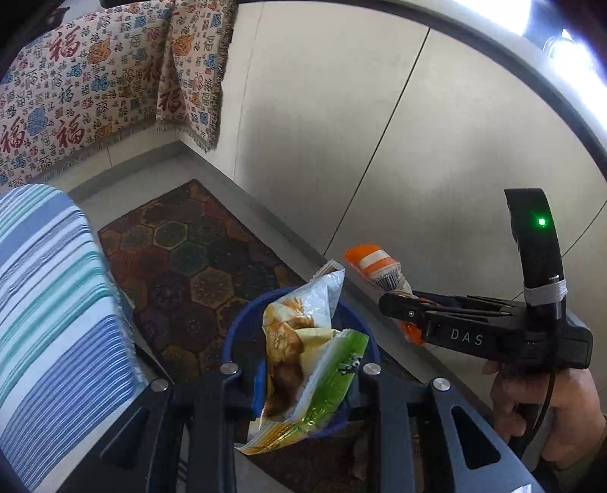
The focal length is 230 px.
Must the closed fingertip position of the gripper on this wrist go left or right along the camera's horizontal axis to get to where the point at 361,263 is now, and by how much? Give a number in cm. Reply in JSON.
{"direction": "right", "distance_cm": 5.1}

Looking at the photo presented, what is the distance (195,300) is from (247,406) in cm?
59.1

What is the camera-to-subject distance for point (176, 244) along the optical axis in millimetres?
676

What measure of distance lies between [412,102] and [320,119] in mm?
204

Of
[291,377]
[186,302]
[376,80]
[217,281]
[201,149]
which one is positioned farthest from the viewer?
[201,149]

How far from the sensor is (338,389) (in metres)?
0.079

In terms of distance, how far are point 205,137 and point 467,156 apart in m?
0.773

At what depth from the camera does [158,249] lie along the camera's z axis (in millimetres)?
648

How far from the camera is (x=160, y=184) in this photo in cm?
82.4

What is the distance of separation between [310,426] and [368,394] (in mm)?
29

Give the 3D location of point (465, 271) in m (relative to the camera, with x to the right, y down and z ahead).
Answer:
(0.337, 0.019, 0.388)

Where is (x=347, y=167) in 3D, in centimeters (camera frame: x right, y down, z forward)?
(10.1, -20.2, 45.9)

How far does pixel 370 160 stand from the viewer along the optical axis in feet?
1.368

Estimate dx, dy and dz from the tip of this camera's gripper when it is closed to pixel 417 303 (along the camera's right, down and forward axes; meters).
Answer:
(0.082, -0.006, 0.014)

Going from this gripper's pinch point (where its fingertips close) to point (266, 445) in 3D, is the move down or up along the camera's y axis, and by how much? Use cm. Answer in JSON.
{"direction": "down", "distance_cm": 4.5}

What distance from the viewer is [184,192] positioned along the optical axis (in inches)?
32.44

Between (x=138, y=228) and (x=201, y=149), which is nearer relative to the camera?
(x=138, y=228)

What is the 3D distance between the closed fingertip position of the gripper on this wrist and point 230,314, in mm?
508

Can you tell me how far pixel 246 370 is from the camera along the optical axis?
80mm

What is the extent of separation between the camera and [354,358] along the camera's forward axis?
0.086 m

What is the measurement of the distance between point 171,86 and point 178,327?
835mm

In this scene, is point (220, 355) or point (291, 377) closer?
point (291, 377)

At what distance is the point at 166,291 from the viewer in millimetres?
576

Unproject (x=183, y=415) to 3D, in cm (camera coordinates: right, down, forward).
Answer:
(-4.1, 5.4, 6.2)

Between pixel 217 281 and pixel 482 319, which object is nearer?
pixel 482 319

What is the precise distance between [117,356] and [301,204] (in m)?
0.569

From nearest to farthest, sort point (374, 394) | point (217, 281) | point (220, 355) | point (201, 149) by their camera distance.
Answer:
point (374, 394), point (220, 355), point (217, 281), point (201, 149)
